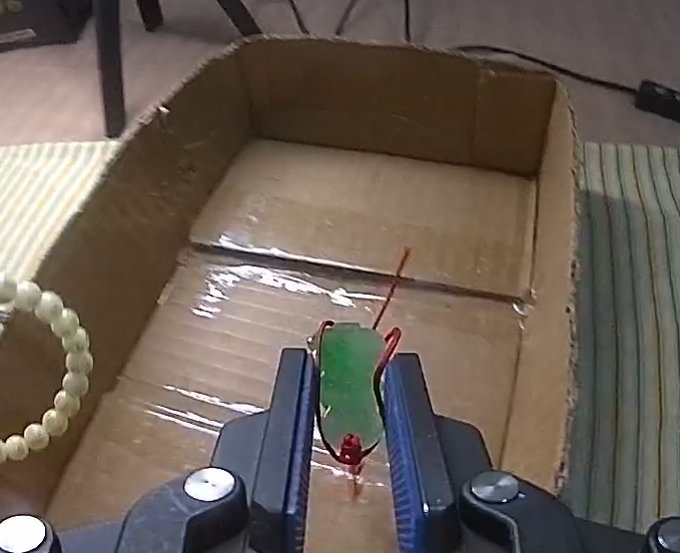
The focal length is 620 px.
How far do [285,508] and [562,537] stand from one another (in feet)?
0.123

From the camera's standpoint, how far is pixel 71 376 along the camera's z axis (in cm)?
14.7

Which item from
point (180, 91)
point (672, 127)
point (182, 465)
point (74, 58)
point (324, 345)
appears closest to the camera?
point (324, 345)

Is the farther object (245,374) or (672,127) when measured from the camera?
(672,127)

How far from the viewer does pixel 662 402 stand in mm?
217

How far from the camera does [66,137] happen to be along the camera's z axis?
1.193 feet

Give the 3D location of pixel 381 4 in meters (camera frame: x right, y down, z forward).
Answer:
(0.031, -0.200, 0.424)

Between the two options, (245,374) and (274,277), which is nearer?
(245,374)

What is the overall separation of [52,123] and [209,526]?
37.1 cm

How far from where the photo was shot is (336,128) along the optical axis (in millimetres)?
308

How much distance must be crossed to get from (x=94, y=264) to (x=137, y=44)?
27.3cm

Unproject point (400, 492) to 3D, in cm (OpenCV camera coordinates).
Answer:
(0.9, 3.3, 9.0)

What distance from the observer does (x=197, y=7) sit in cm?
45.6

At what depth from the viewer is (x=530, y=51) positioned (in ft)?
1.225

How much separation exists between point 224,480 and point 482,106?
9.15 inches

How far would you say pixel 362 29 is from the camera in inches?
15.97

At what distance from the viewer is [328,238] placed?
0.278 meters
